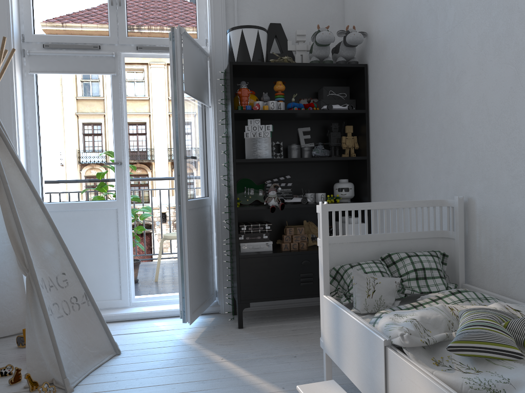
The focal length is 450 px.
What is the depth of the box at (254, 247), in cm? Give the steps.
Edges: (240, 247), (272, 246)
Real span ~ 21.6 cm
Apparent span = sqrt((272 - 240)**2 + (247 - 246)**2) = 32 px
Depth = focal length * real span / apparent span = 450 * 21.6 / 32 = 303.8 cm
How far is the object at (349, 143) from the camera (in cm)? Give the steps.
Edges: (350, 125), (351, 156)
Real span ~ 21.5 cm
Apparent span = sqrt((351 - 350)**2 + (156 - 125)**2) = 31 px
Depth = focal length * real span / apparent span = 450 * 21.5 / 31 = 312.1 cm
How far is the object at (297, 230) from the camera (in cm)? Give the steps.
Edges: (285, 226), (316, 241)
Real span ~ 24.7 cm
Apparent span = sqrt((316 - 285)**2 + (241 - 226)**2) = 34 px
Depth = focal length * real span / apparent span = 450 * 24.7 / 34 = 326.9 cm
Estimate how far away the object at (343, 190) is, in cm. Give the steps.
Edges: (343, 179), (343, 202)
Real span ~ 16.3 cm
Apparent span = 202 - 179 = 23 px
Depth = focal length * real span / apparent span = 450 * 16.3 / 23 = 318.9 cm
